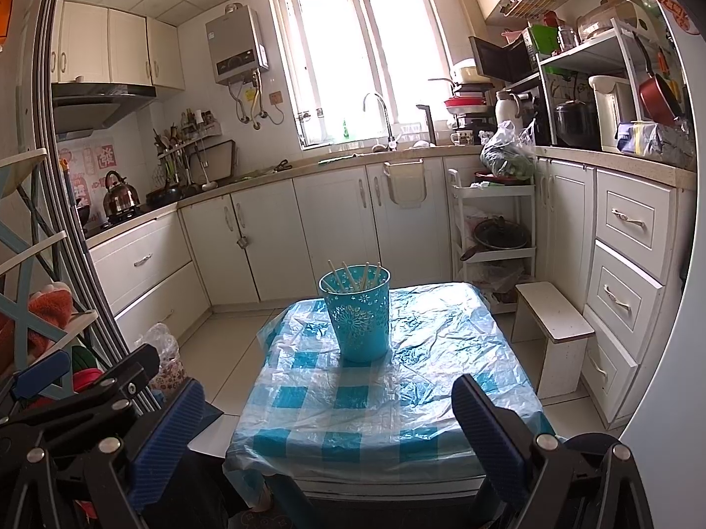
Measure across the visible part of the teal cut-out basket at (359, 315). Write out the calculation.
True size: about 10.9 cm
Opposite edges: (329, 315), (389, 314)
Size in the image = sqrt((389 - 329)^2 + (315 - 314)^2) = 60 px
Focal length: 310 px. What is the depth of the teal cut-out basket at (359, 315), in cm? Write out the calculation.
Depth = focal length * true size / size in the image = 310 * 10.9 / 60 = 56.3 cm
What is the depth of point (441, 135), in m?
1.653
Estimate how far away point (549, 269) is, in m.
1.003
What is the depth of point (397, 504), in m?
0.649
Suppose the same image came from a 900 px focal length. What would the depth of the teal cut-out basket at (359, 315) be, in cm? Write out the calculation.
Depth = focal length * true size / size in the image = 900 * 10.9 / 60 = 163.5 cm
